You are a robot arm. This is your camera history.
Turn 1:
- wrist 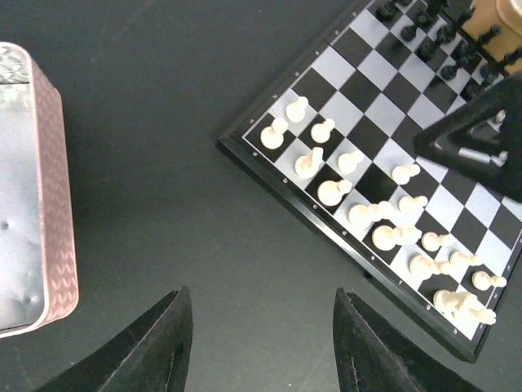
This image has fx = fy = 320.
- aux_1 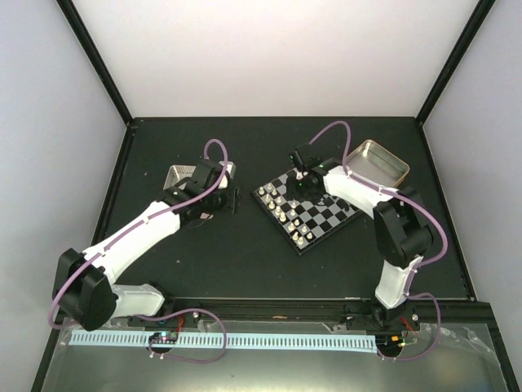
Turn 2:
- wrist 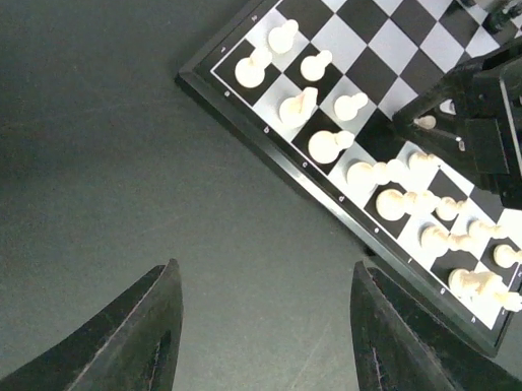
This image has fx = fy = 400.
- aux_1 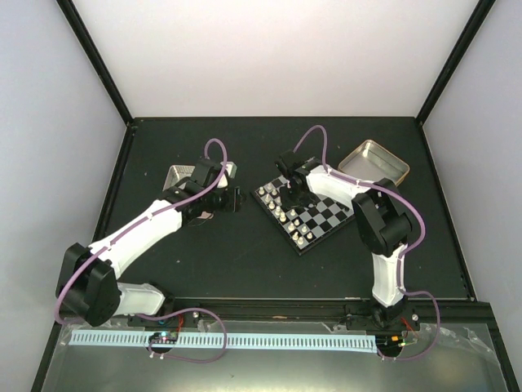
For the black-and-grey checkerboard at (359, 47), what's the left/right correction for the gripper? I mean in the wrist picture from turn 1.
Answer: 8.7 centimeters right
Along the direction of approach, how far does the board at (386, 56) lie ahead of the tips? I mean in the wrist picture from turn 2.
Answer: 21.1 centimeters
